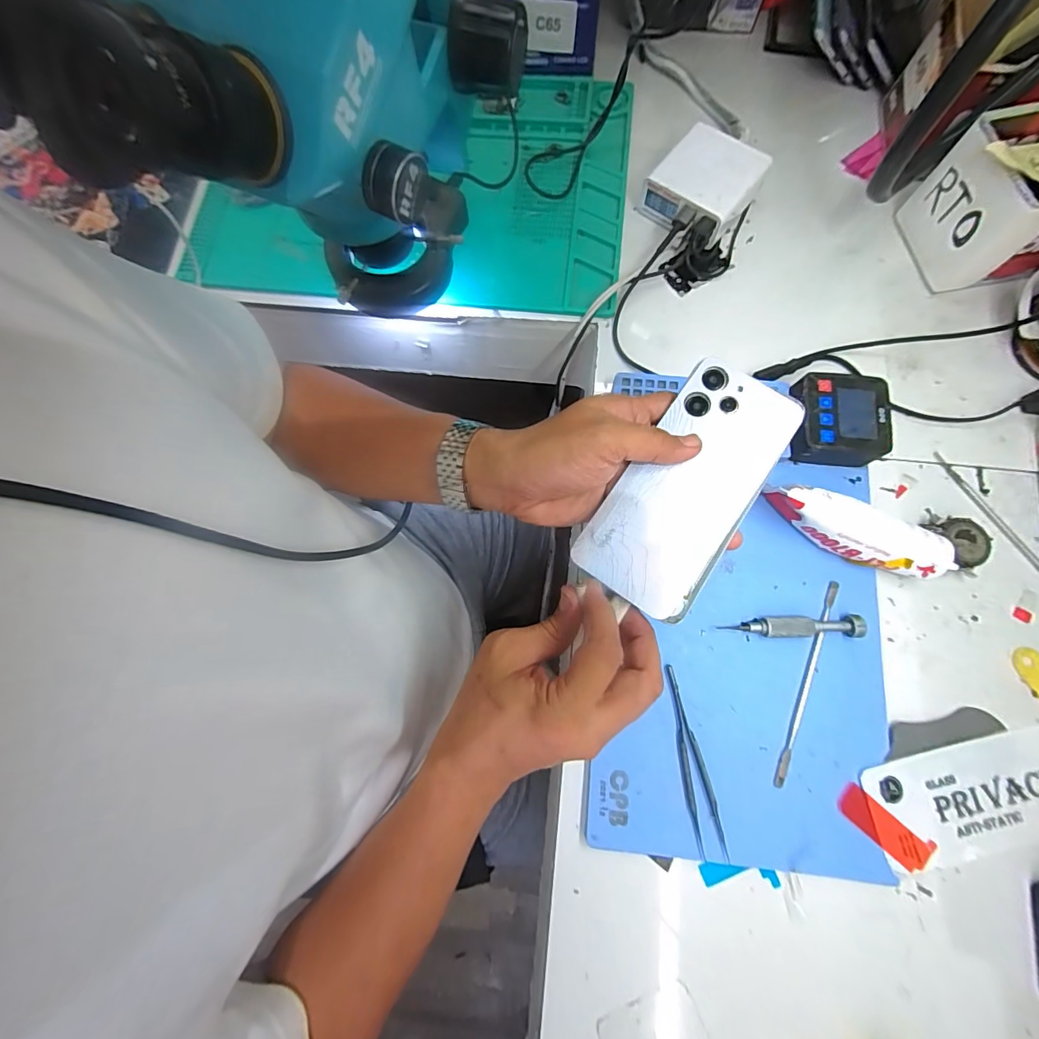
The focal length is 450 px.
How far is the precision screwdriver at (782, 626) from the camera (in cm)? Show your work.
Opposite edges: (715, 627), (867, 627)
Actual span across the line of sight ≈ 11.9 cm
Span in the image = 867 − 715 = 152 px
Depth = focal length × actual span / span in the image = 450 × 11.9 / 152 = 35.2 cm
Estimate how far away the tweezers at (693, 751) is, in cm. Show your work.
Opposite edges: (667, 664), (728, 861)
Actual span across the line of sight ≈ 15.3 cm
Span in the image = √((728 − 667)² + (861 − 664)²) = 206 px
Depth = focal length × actual span / span in the image = 450 × 15.3 / 206 = 33.4 cm
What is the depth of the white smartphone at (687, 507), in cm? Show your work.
Opposite edges: (752, 378), (616, 599)
Actual span across the line of sight ≈ 16.8 cm
Span in the image = √((752 − 616)² + (599 − 378)²) = 259 px
Depth = focal length × actual span / span in the image = 450 × 16.8 / 259 = 29.2 cm
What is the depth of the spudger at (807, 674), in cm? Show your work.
Opposite edges: (834, 580), (776, 788)
Actual span across the line of sight ≈ 16.6 cm
Span in the image = √((834 − 776)² + (788 − 580)²) = 216 px
Depth = focal length × actual span / span in the image = 450 × 16.6 / 216 = 34.6 cm
